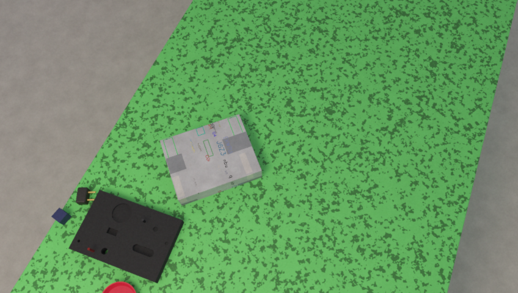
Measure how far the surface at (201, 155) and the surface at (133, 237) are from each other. 0.24 meters
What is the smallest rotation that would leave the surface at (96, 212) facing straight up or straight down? 0 deg
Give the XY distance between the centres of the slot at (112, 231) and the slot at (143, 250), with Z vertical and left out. 0.09 meters
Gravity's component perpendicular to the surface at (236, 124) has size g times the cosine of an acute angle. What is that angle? 0 deg
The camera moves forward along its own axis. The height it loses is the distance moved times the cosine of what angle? 23 deg
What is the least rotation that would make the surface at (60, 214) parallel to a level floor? 1 deg
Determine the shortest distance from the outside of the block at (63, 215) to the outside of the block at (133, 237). 0.04 meters
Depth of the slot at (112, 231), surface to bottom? 0.01 meters
